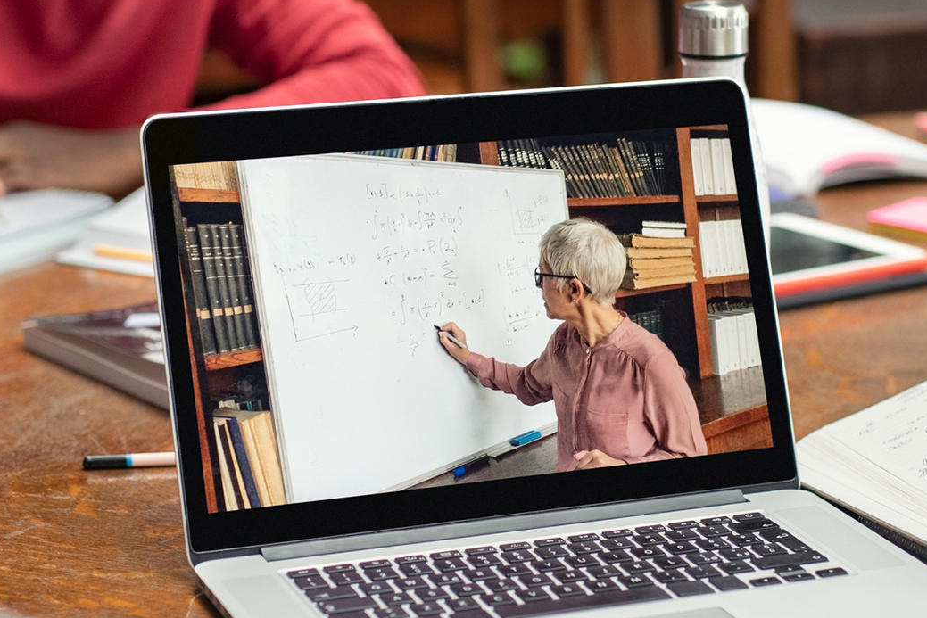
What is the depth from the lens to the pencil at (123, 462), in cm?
101.7
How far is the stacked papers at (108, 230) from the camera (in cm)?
144.6
